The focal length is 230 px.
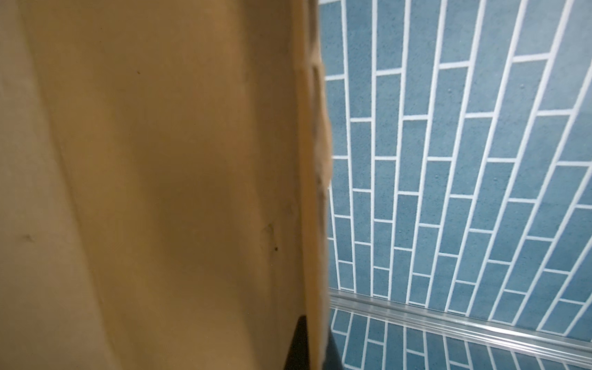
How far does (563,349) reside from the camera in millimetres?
413

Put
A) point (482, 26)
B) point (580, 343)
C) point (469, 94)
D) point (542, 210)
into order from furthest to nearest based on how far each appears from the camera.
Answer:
point (580, 343) > point (542, 210) > point (469, 94) > point (482, 26)

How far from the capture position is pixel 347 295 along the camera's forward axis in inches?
23.22

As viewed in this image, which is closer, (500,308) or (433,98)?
(433,98)

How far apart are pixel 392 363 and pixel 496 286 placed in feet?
0.838

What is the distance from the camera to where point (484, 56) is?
29.1cm

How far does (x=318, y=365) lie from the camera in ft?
0.216

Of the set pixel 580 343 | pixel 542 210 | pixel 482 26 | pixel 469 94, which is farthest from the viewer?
pixel 580 343

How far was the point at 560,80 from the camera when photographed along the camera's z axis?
0.272 m

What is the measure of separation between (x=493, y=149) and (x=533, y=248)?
0.626 ft

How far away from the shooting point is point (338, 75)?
1.217ft

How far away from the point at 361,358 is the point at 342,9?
607 mm

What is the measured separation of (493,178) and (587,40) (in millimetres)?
175

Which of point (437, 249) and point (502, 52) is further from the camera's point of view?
point (437, 249)

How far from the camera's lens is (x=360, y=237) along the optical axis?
1.640ft

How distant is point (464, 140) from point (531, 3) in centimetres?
15.5

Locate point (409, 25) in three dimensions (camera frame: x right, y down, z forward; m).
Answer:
(0.152, -0.197, 0.308)

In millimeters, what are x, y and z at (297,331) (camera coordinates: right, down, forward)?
(1, 49, 82)

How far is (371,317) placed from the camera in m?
0.559

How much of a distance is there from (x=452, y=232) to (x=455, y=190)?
0.084 metres

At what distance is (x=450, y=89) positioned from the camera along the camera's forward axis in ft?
1.051

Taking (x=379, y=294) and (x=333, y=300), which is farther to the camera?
(x=333, y=300)

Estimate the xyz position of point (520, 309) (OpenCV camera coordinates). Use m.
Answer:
(0.450, 0.233, 0.432)
